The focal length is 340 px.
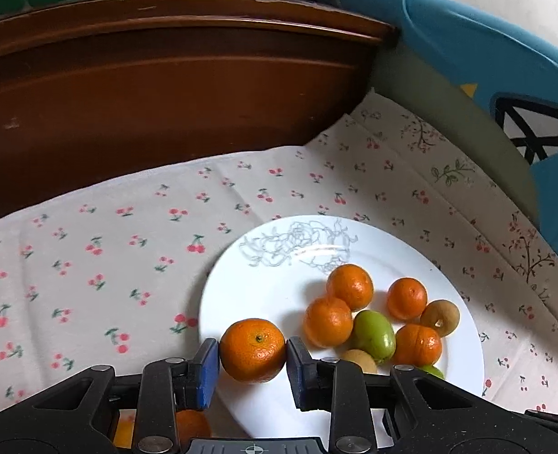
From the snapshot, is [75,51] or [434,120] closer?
[75,51]

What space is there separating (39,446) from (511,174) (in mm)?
347

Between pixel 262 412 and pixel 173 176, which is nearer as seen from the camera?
pixel 262 412

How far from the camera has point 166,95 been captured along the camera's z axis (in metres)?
0.29

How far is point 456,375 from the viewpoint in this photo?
0.20 meters

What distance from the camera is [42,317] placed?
6.92 inches

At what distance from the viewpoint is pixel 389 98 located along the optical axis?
370 millimetres

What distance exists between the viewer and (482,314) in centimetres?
26.0

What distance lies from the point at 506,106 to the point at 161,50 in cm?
31.0

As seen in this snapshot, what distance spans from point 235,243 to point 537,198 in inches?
10.23

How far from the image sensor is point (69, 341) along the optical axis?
0.17 metres

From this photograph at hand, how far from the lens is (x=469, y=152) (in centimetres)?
29.2

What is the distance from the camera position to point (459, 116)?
294 millimetres

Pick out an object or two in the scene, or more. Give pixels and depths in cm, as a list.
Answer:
- brown wooden cabinet [163,101]: 29.5 cm
- white plate [267,277]: 23.4 cm
- tangerine [252,351]: 13.5 cm
- blue cushion [503,86]: 24.2 cm

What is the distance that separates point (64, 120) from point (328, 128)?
28.1 cm

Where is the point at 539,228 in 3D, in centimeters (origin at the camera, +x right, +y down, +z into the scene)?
(23.0, -0.7, 23.4)

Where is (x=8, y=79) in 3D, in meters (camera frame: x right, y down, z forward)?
(-0.222, -0.135, 0.198)
